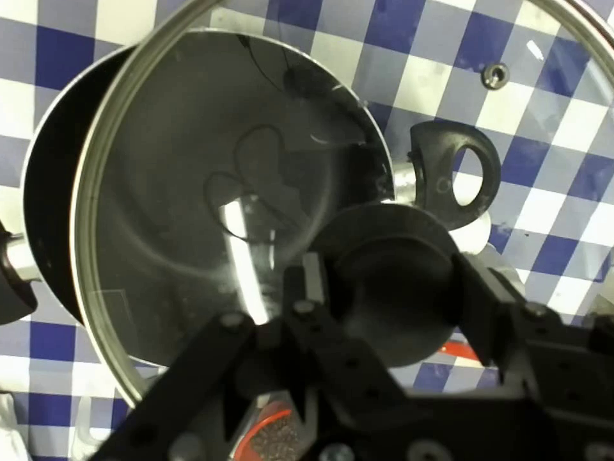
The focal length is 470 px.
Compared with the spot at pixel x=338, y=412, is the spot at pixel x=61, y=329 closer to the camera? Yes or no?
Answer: No.
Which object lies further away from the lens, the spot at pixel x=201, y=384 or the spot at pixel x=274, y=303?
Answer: spot at pixel x=274, y=303
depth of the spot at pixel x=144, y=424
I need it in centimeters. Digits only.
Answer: 8.6
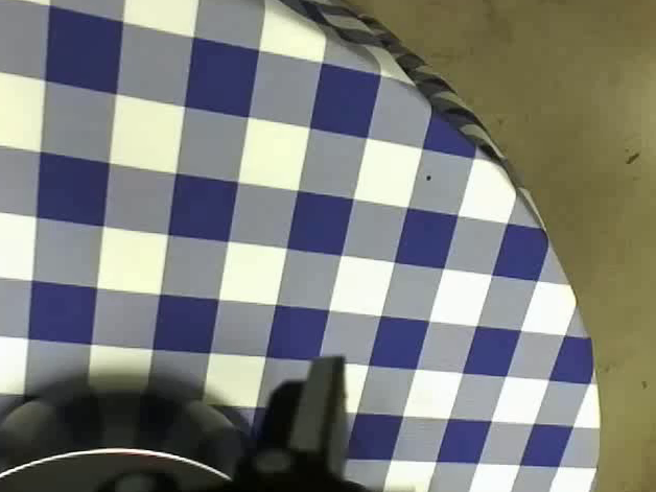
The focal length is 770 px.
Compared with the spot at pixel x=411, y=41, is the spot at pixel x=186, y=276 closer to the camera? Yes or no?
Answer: Yes.
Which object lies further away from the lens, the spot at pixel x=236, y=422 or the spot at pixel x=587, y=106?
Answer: spot at pixel x=587, y=106
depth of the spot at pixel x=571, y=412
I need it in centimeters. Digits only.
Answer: 63.9
